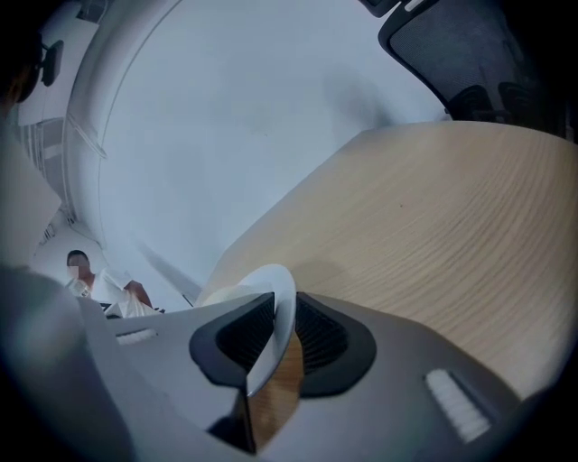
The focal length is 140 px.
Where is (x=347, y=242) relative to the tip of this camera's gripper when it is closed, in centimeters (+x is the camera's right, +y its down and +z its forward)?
(8.2, -3.5, 6.0)

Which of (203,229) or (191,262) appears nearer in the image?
(203,229)

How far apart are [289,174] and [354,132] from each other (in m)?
0.332

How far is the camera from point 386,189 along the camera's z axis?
0.167 metres

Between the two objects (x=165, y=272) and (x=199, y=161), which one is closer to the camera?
(x=199, y=161)

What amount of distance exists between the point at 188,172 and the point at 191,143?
5.85 inches

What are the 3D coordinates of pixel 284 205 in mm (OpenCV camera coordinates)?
(-12, -84, 495)

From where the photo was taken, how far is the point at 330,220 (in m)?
0.224

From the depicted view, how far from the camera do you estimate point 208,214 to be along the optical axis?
682 millimetres

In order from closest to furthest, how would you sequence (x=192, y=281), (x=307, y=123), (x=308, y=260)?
(x=308, y=260) < (x=307, y=123) < (x=192, y=281)

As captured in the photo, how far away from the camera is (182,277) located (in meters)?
0.995

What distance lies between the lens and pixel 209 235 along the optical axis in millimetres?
750

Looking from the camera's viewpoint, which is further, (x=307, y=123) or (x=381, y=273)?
(x=307, y=123)

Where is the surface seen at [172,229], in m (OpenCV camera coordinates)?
(-0.767, 0.010, 0.753)

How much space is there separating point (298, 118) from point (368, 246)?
1.837 feet

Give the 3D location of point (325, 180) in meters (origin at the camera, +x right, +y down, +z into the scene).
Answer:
(0.104, -0.132, 0.363)

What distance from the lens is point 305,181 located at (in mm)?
513

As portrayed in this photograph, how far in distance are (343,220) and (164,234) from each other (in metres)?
1.122

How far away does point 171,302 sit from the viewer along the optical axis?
3.225ft

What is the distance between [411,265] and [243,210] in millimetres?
667

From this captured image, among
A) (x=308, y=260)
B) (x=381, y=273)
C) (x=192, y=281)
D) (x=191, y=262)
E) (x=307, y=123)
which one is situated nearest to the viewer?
(x=381, y=273)

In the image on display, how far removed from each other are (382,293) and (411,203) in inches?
4.19

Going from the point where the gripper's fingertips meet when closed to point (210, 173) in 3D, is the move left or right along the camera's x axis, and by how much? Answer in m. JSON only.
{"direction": "left", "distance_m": 0.362}

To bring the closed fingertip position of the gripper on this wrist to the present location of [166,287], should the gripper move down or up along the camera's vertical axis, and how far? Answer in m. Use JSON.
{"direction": "down", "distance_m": 0.512}

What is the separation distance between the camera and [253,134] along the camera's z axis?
1.621 feet

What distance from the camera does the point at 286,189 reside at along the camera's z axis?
23.56 inches

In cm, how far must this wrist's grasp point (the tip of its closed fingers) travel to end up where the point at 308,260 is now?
10.1
